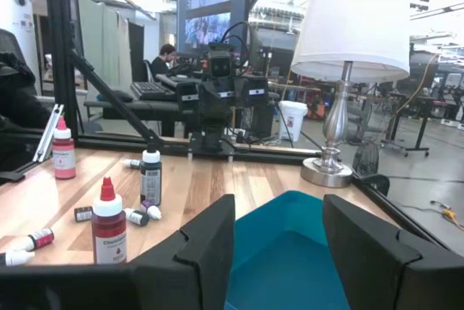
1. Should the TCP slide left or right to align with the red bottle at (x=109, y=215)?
left
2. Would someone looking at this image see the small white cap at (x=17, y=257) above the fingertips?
no
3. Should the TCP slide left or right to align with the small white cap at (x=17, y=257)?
left
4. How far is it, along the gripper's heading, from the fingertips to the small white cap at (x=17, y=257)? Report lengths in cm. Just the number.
15.6
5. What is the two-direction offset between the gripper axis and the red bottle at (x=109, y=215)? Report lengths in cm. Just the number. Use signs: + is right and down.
-16.0, 10.5
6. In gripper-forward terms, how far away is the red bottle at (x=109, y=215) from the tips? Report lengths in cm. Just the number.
15.5
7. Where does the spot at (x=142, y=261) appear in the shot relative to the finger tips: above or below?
below
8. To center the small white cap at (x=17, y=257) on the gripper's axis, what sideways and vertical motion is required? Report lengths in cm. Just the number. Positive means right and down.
-27.5, 16.1
